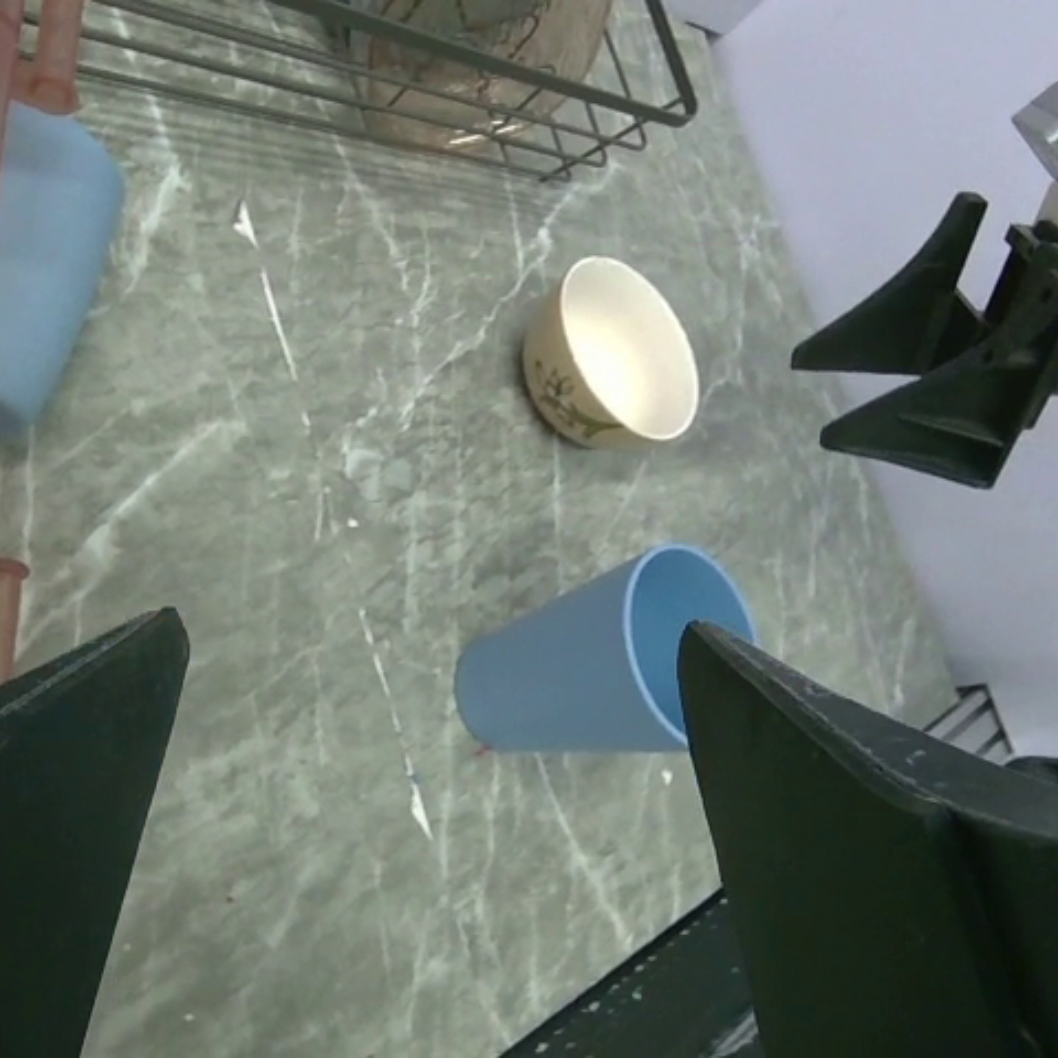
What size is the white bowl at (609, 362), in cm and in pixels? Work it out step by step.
Physical size ~ 11.8 cm
Opposite edges: (610, 258), (610, 448)
Apparent size = 448 - 258 = 190 px
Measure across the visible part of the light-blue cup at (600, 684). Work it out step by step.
Physical size ~ 14.0 cm
Opposite edges: (485, 744), (745, 609)
Apparent size = sqrt((745 - 485)**2 + (744 - 609)**2) = 293 px
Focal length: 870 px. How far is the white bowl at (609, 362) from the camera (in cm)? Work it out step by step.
Distance from the camera = focal length * physical size / apparent size = 870 * 11.8 / 190 = 54.0 cm
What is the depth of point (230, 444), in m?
0.40
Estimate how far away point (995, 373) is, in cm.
38.7
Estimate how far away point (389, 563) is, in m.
0.43
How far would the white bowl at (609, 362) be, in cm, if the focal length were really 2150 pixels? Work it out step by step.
Distance from the camera = focal length * physical size / apparent size = 2150 * 11.8 / 190 = 133.5 cm
